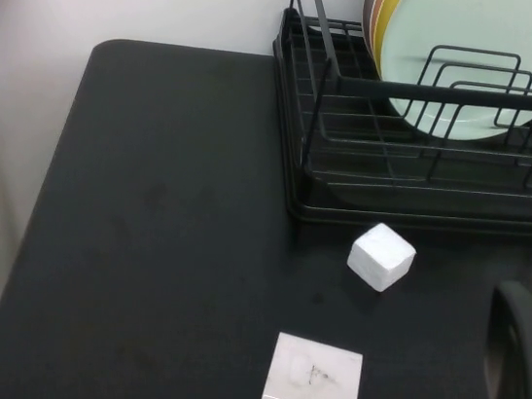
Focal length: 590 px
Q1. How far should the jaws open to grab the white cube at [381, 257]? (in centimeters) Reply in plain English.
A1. Around 4.4 centimeters, I'd say.

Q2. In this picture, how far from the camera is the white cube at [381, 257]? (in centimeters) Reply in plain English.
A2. Somewhere near 43.7 centimeters.

